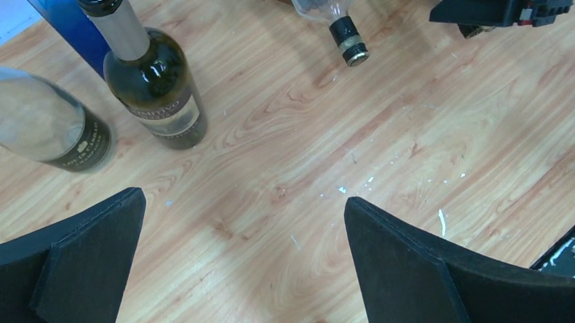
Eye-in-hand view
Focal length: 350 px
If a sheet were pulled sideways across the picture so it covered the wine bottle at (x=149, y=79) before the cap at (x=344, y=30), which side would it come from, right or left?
Left

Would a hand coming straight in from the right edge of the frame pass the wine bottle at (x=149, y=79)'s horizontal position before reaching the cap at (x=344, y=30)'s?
No

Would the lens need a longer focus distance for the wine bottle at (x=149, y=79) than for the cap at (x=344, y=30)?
No

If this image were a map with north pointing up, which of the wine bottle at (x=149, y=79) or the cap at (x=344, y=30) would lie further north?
The cap

